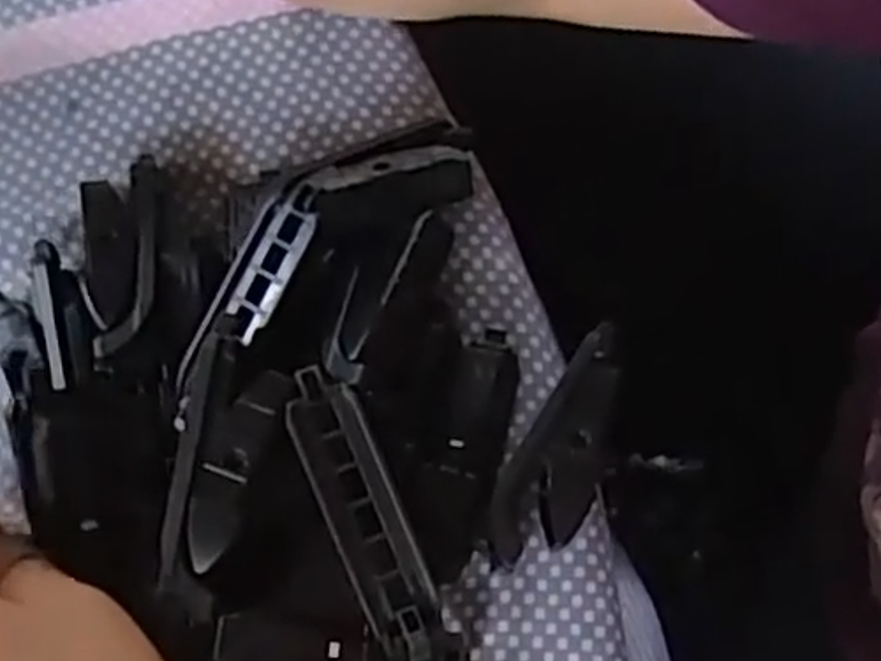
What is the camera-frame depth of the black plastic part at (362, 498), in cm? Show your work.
Edge pixels: (303, 367), (426, 660)
Physical span across the line of sight ≈ 7.9 cm
Span in the image = √((426 - 303)² + (660 - 367)²) = 318 px
Focal length ≈ 1050 px
Depth = focal length × physical span / span in the image = 1050 × 7.9 / 318 = 26.1 cm
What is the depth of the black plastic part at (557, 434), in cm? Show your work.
Edge pixels: (620, 367), (493, 567)
Physical span across the line of sight ≈ 6.5 cm
Span in the image = √((620 - 493)² + (567 - 367)²) = 237 px
Depth = focal length × physical span / span in the image = 1050 × 6.5 / 237 = 28.8 cm
